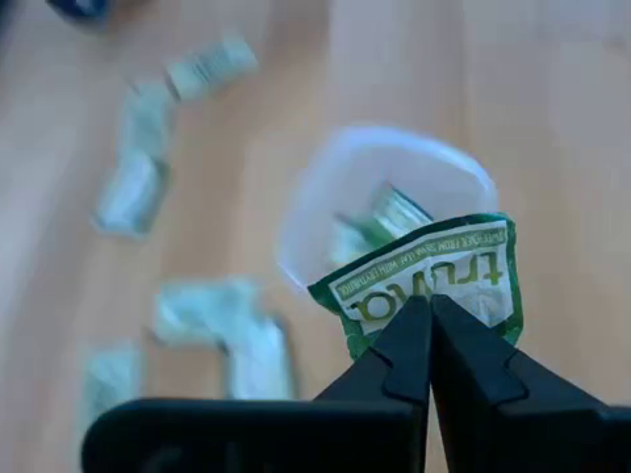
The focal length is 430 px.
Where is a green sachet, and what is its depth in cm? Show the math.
Position in the image: (451, 260)
Endpoints: (313, 295), (515, 277)
Size in the image = sqrt((515 - 313)^2 + (295 - 277)^2) = 203 px
Actual size ≈ 5.1 cm
Distance from the camera = focal length * actual size / size in the image = 430 * 5.1 / 203 = 10.8 cm
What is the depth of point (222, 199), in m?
0.27
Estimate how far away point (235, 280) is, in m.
0.24
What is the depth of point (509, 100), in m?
0.26
